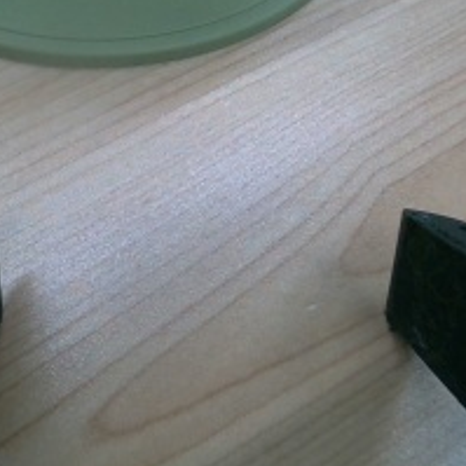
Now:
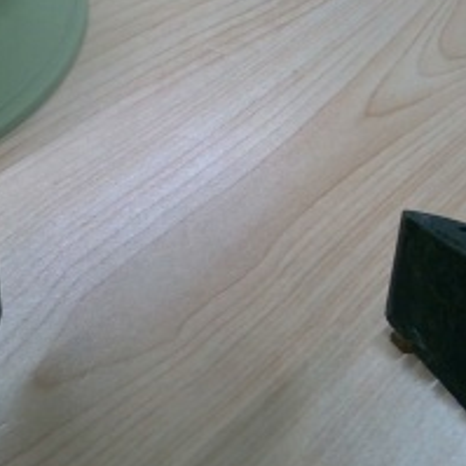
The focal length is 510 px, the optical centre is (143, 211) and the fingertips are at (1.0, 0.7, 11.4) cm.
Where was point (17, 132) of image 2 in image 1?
[291, 20]
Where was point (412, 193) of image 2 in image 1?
out of view
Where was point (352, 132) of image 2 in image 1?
out of view
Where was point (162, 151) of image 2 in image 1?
[455, 54]
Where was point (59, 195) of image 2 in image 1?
[337, 90]
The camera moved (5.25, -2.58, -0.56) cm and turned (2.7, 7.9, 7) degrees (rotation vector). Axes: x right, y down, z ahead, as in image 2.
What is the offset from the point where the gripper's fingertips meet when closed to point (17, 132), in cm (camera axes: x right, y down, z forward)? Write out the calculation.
In image 1: (291, 20)
Lens distortion: small
Without the rotation = (291, 20) rotated by (-2.7, -7.9, -7) degrees = (194, 40)
Parallax in x = 194 - 17 = 177 px
Pixels from centre = 194 - 143 = 51 px
Depth = (focal length × move right - pixels from centre × move ahead) / parallax = (510 × 5.25 - 51 × (-0.56)) / 177 = (2677.5 - (-28.56)) / 177 = 2706.06 / 177 = 15.3 cm
Right of the camera = (x - centre x) × depth / focal length = (17 - 143) × 15.3 / 510 = -3.8 cm
Down from the camera = (y - centre y) × depth / focal length = (132 - 211) × 15.3 / 510 = -2.4 cm
Offset = (right, down, depth) - fingertips = (-3.8, -2.4, 15.3) - (1.0, 0.7, 11.4) = (-4.8, -3.1, 3.9) cm
Between the fingers? no
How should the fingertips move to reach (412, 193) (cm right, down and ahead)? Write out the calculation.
In image 1: out of view, so can't triangulate
Depth ≈ 14.8 cm
Right of the camera = (x - centre x) × depth / focal length = (412 - 143) × 14.8 / 510 = 7.8 cm
Down from the camera = (y - centre y) × depth / focal length = (193 - 211) × 14.8 / 510 = -0.5 cm
Offset = (right, down, depth) - fingertips = (7.8, -0.5, 14.8) - (1.0, 0.7, 11.4) = (6.8, -1.2, 3.4) cm
Between the fingers? no
